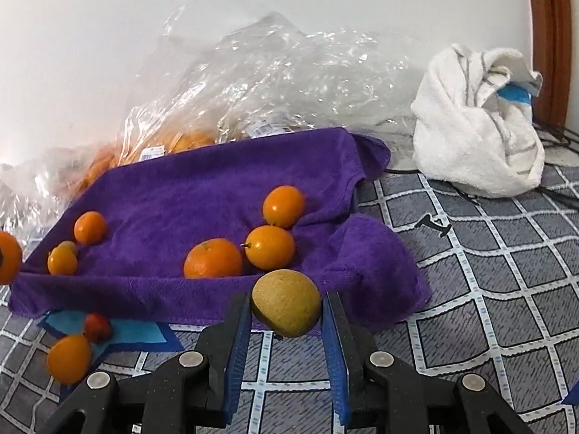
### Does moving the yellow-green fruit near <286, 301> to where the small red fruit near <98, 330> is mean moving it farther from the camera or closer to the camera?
Farther.

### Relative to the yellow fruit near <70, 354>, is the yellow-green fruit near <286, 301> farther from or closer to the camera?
Closer.

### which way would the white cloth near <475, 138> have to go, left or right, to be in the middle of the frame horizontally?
Left.

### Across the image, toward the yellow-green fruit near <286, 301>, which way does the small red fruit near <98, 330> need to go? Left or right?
Right.

